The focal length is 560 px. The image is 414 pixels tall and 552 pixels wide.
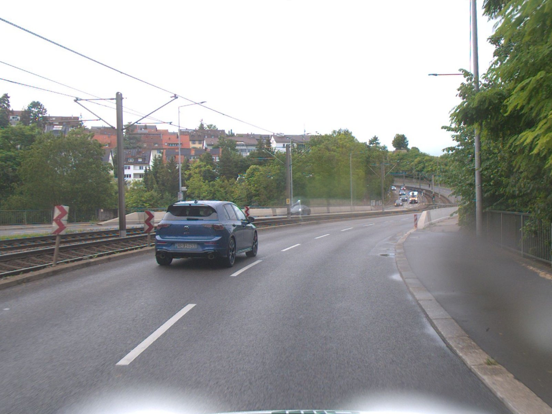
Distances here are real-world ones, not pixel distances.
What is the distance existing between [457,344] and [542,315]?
1.73 meters

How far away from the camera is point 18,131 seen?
5078cm

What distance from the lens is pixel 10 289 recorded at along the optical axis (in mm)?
9119

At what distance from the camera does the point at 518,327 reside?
6.42 metres

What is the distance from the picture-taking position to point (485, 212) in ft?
52.1

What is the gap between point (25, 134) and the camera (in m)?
51.4

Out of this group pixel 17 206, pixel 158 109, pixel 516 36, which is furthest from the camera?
pixel 17 206

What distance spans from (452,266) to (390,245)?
6.77 meters

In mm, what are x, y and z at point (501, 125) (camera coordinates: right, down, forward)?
(4191, -1439, 10254)

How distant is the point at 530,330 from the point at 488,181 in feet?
35.4

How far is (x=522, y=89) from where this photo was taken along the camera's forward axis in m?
7.20

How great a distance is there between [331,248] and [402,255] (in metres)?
3.46

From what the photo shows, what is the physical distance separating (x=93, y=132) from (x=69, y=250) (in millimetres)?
29201

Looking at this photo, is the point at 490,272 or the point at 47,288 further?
the point at 490,272

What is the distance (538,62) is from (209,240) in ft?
22.2

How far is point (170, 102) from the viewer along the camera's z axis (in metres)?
22.5

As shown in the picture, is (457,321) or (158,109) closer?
(457,321)

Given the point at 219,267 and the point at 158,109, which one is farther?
the point at 158,109

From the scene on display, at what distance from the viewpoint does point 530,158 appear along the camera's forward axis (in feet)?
28.3

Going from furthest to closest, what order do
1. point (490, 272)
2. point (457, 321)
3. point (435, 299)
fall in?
point (490, 272) → point (435, 299) → point (457, 321)

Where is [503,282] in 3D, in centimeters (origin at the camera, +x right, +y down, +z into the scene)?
(390, 123, 949)

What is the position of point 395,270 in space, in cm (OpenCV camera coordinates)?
(258, 131, 1193)

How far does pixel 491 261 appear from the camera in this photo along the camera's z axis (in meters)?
12.1
